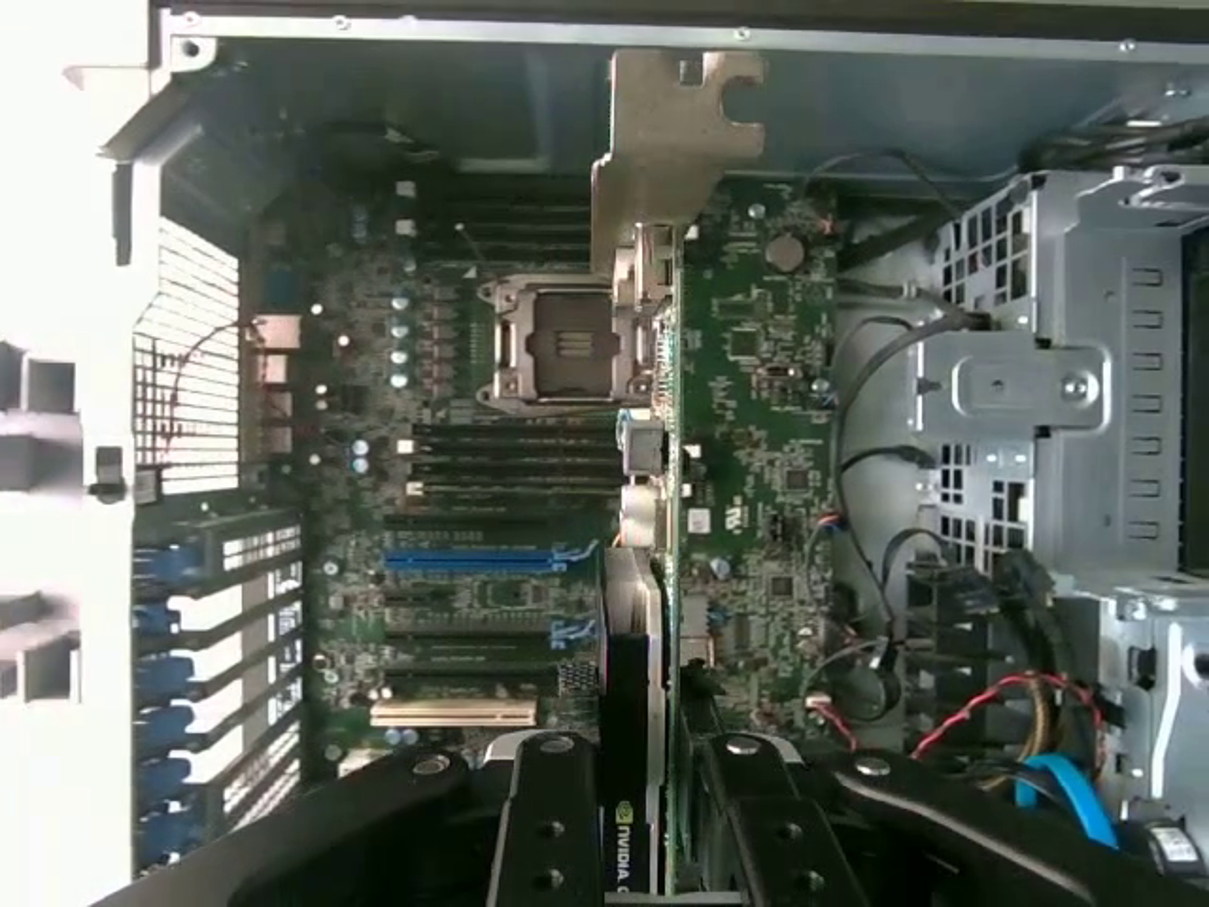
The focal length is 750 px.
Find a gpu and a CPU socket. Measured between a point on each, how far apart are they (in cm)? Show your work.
Gpu: pixel (641, 626), depth ~ 13.5 cm
CPU socket: pixel (550, 339), depth ~ 39.9 cm
Difference in the image plane ~ 10.2 cm
Depth difference = 39.9 - 13.5 = 26.4 cm
Straight-line distance = sqrt(difference in the image plane**2 + depth difference**2) = sqrt(10.2**2 + 26.4**2) = 28.3 cm
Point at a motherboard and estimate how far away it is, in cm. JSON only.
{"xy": [756, 414], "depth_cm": 40.6}
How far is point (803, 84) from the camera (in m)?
0.29
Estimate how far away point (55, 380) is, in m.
0.37
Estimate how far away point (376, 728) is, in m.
0.40
